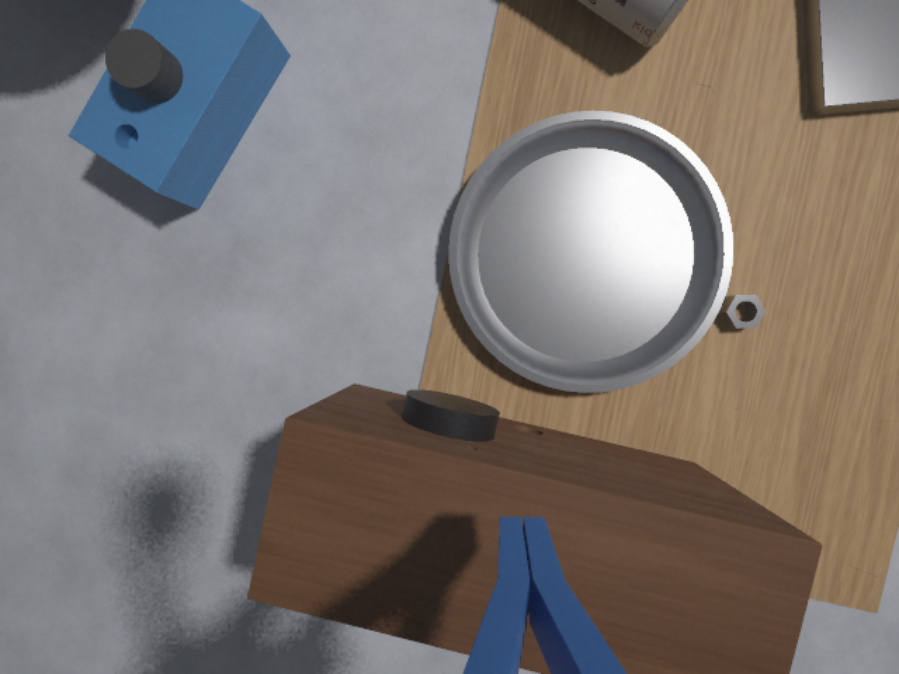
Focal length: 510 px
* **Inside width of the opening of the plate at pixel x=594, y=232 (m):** 0.152
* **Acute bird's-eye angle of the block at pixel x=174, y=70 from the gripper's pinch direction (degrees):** 58
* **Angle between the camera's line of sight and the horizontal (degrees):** 87
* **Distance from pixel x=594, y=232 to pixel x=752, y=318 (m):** 0.104
